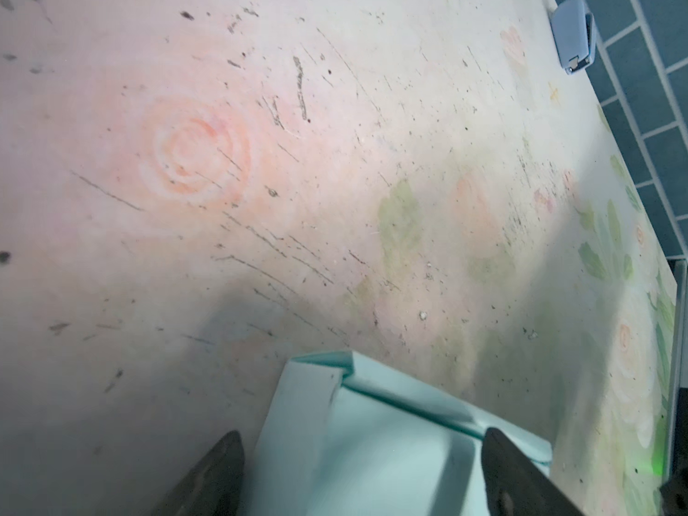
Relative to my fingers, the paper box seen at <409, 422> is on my right.
